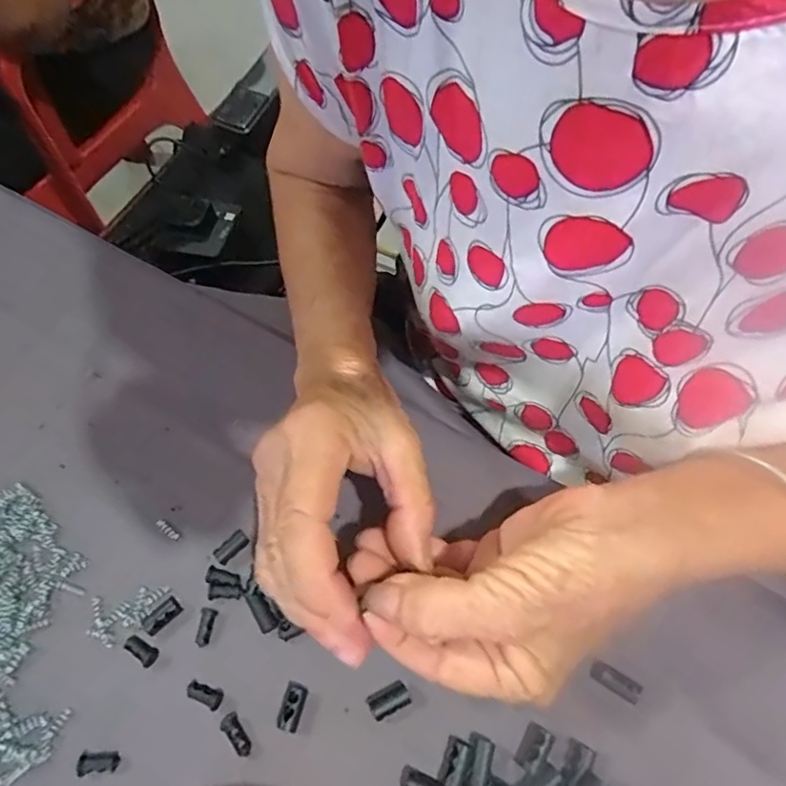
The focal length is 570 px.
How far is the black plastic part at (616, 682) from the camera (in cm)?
25.4
